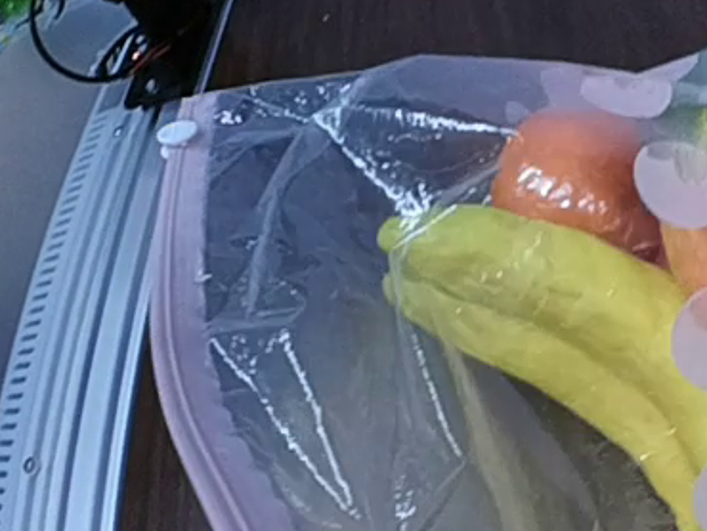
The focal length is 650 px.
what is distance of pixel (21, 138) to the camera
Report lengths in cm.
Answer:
58.7
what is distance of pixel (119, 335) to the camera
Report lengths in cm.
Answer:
38.9
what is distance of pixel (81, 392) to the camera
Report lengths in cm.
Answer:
37.8
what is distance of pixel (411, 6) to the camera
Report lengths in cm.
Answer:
45.3
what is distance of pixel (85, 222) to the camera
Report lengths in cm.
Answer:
46.5
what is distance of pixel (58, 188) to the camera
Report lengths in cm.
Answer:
50.7
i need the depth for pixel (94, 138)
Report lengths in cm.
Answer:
52.2
